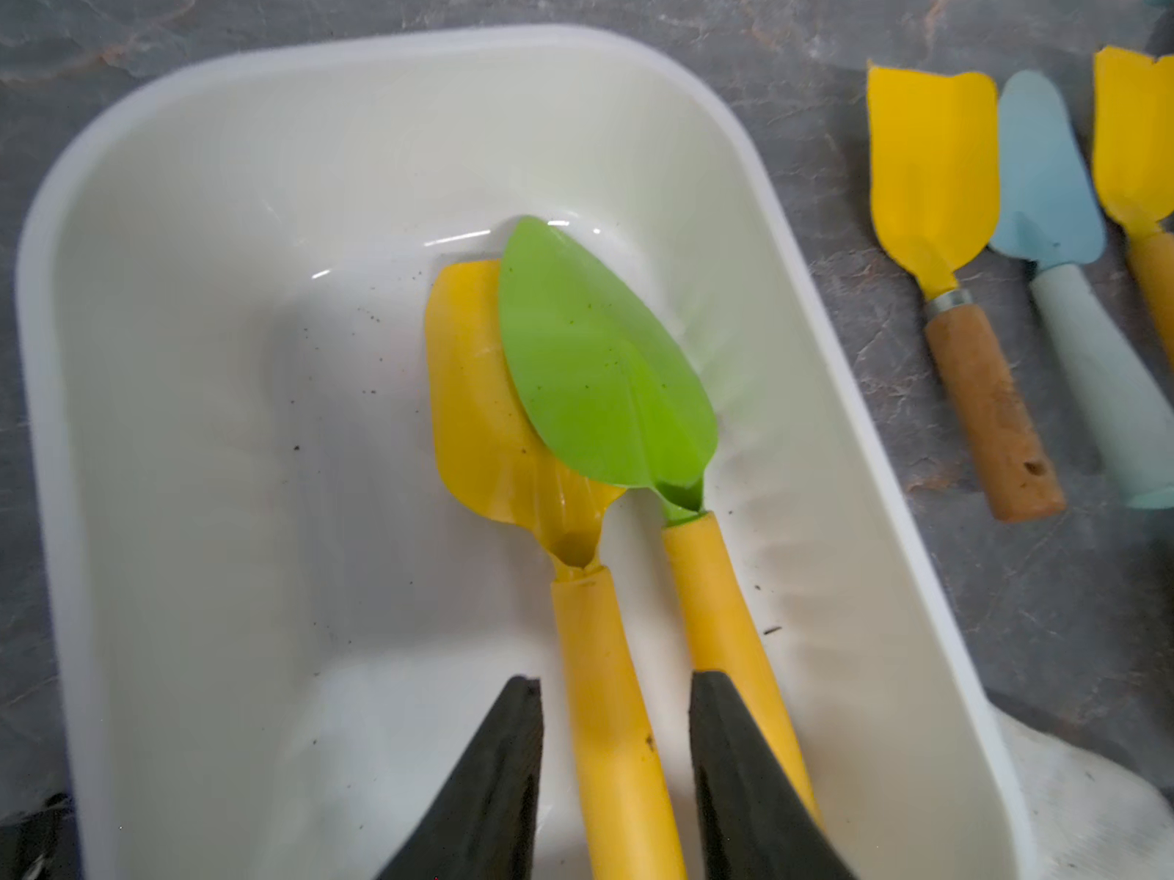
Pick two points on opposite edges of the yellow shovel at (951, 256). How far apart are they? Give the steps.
Real size ≈ 18.3 cm
Edge pixels: (921, 73), (995, 516)
Apparent size = sqrt((995 - 921)^2 + (516 - 73)^2) = 449 px
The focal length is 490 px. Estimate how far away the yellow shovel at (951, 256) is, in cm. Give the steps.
Depth = focal length * real size / apparent size = 490 * 18.3 / 449 = 20.0 cm
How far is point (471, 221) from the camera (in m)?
0.174
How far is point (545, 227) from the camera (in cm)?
17.1
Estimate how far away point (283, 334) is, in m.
0.160
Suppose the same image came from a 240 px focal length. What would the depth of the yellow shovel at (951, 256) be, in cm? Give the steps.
Depth = focal length * real size / apparent size = 240 * 18.3 / 449 = 9.8 cm
